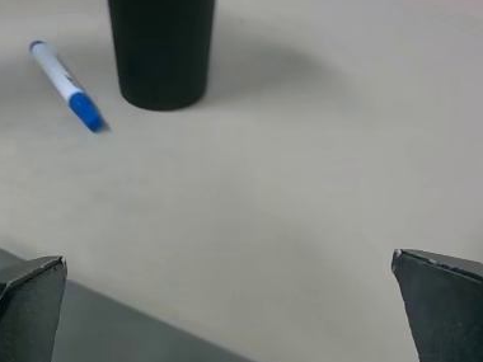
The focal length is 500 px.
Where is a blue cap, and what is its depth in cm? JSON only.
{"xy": [81, 104], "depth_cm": 29.4}
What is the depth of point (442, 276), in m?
0.09
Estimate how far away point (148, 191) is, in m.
0.26
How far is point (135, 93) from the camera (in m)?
0.31
